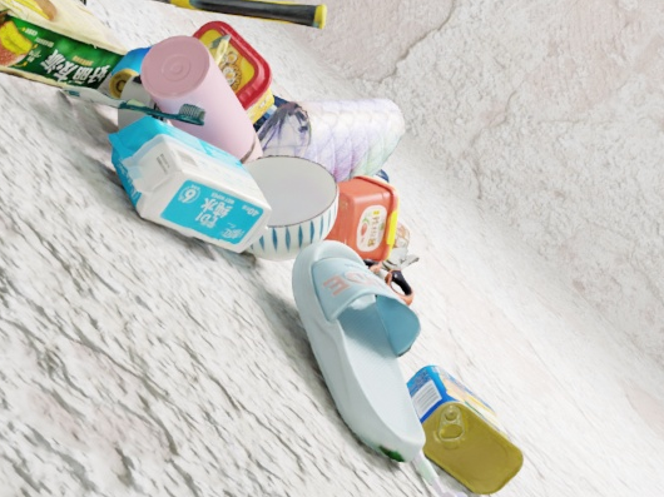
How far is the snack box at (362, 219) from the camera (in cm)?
130.9
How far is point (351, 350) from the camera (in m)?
0.947
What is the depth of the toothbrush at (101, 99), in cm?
101.0
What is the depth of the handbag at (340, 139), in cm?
131.9
